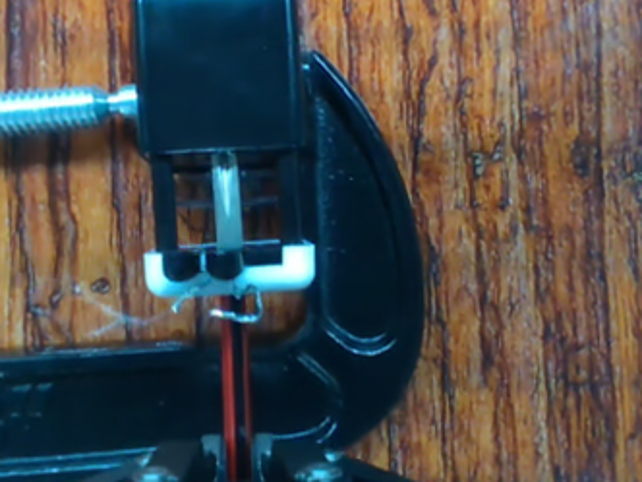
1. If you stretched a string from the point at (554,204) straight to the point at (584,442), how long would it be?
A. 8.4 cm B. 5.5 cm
A. 8.4 cm
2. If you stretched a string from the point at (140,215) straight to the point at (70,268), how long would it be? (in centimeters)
3.0 cm
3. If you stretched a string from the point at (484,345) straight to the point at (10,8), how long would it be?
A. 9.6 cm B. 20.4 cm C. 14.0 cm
B. 20.4 cm
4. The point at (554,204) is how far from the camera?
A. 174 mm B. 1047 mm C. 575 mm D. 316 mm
D. 316 mm
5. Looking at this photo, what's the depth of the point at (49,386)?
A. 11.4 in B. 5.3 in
A. 11.4 in
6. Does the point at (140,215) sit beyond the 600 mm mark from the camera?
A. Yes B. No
B. No
